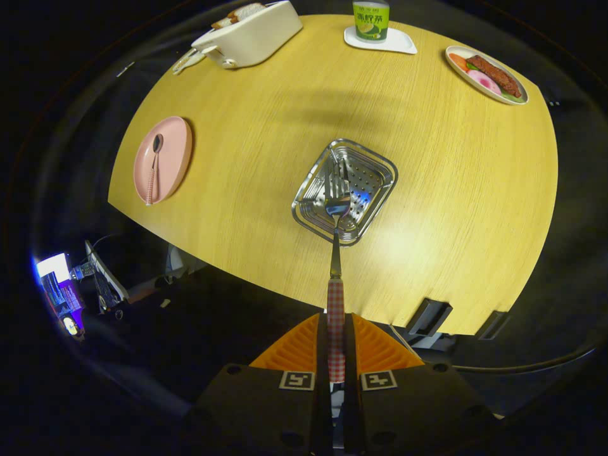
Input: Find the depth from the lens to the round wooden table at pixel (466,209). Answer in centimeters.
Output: 21.8 centimeters
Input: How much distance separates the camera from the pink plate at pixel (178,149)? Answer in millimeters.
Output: 334 millimeters
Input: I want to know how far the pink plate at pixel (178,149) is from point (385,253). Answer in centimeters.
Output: 43.8 centimeters
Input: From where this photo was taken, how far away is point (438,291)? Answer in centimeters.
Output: 24.9 centimeters
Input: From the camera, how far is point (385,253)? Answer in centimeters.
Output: 26.7 centimeters
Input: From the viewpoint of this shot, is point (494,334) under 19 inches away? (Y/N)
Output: Y
